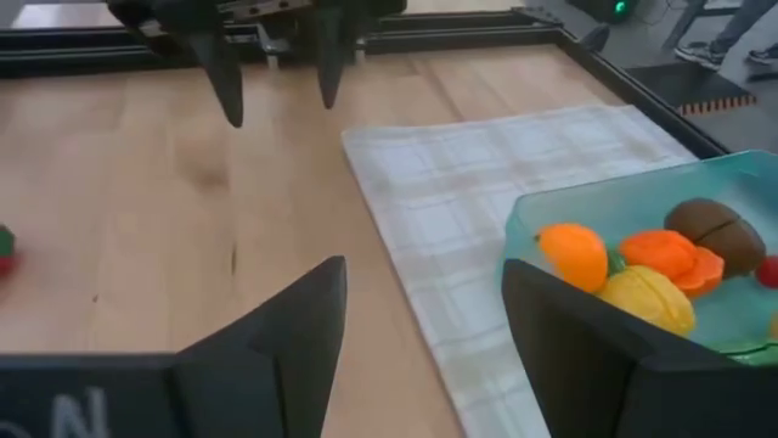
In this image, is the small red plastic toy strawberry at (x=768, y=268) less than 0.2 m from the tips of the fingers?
no

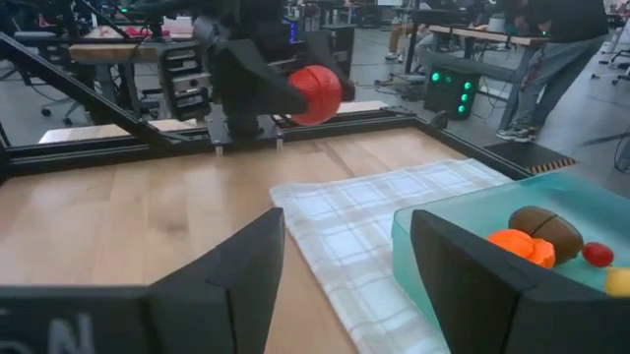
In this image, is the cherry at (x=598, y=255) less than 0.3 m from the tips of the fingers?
no

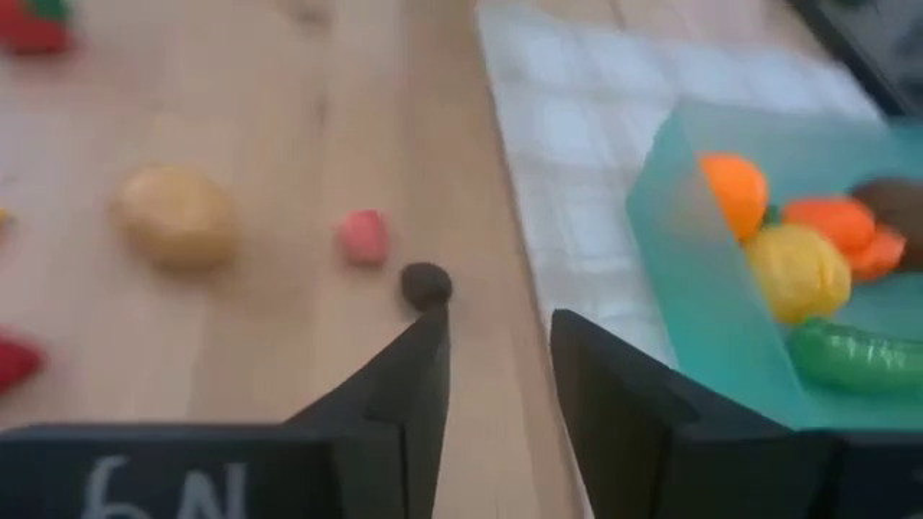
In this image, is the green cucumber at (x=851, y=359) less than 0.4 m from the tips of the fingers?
yes

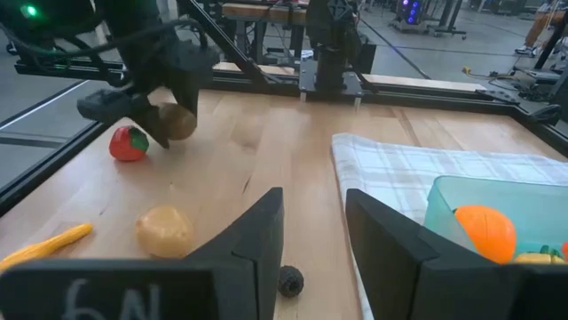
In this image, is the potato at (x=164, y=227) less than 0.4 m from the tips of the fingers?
yes

